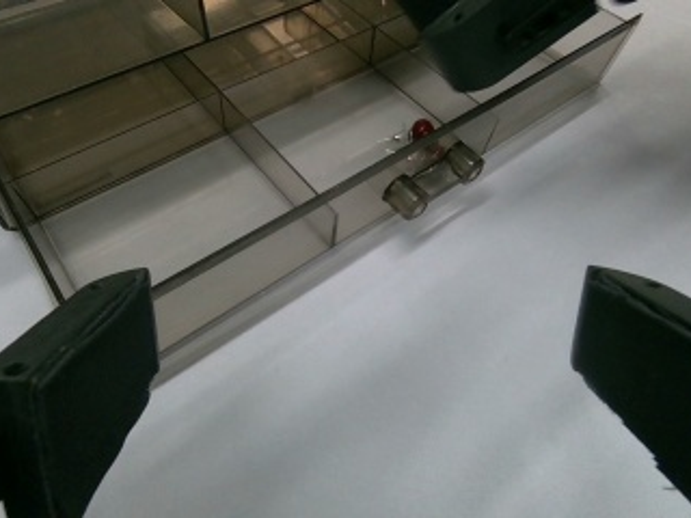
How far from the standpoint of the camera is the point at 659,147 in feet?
0.622

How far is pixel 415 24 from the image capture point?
15.1 cm

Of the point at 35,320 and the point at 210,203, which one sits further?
the point at 210,203

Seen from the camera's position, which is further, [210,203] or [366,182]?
[210,203]

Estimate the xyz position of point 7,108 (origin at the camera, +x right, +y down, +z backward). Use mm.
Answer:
(-92, -41, -120)

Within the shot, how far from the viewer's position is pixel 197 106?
0.167 m

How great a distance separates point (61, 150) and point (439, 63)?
0.116 meters

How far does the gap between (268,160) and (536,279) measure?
0.320ft

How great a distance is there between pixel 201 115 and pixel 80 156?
0.045m

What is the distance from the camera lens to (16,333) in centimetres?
12.8

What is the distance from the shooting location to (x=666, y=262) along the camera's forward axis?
158 mm

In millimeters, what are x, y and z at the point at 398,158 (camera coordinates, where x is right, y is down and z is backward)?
(15, -29, -136)

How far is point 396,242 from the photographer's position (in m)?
0.156

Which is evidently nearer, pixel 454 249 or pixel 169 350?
pixel 169 350

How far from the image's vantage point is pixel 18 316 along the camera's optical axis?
0.428ft

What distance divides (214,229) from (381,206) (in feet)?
0.180

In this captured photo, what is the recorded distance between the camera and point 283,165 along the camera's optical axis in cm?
16.1

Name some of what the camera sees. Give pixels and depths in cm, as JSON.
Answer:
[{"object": "pulled-out drawer", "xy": [180, 221], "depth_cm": 15.3}]
